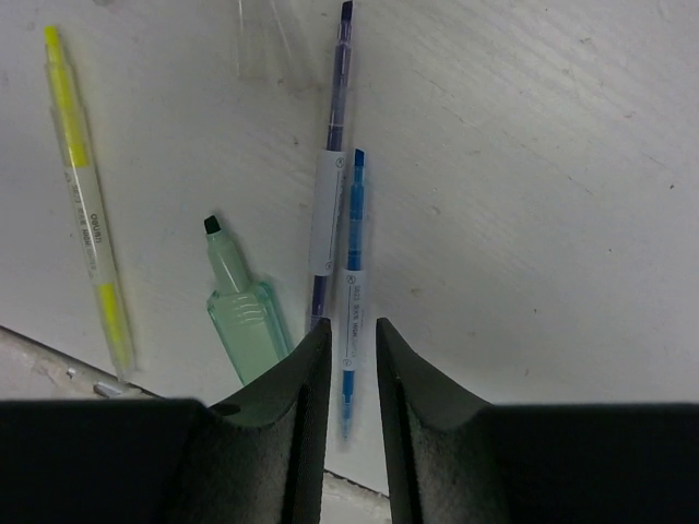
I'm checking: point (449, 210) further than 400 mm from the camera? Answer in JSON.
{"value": false}
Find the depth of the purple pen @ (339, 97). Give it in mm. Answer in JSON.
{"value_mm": 144}
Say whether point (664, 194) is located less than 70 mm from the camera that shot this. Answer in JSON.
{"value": false}
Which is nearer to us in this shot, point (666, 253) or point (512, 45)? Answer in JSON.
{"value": "point (512, 45)"}
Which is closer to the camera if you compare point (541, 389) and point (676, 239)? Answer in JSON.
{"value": "point (676, 239)"}
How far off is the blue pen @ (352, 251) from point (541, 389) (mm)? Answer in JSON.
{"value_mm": 109}
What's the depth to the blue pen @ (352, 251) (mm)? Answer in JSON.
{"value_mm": 166}
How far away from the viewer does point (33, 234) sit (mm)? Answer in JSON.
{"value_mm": 174}
